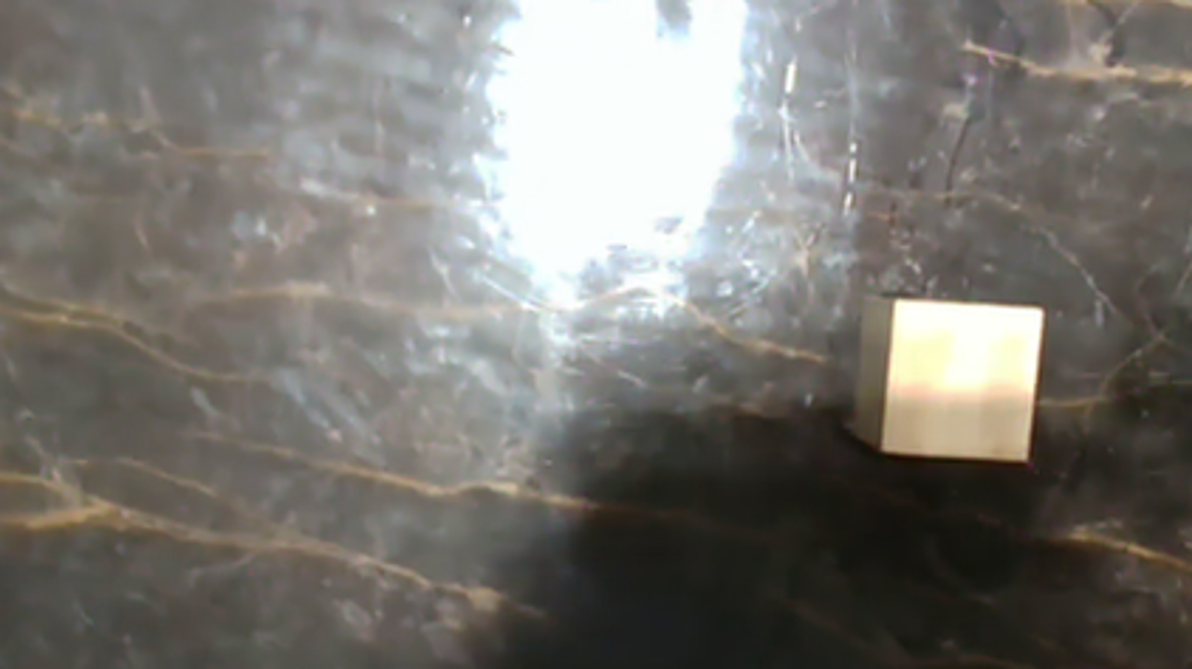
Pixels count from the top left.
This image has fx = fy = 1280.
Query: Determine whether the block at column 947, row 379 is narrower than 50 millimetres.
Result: Yes.
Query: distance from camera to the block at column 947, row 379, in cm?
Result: 24.7
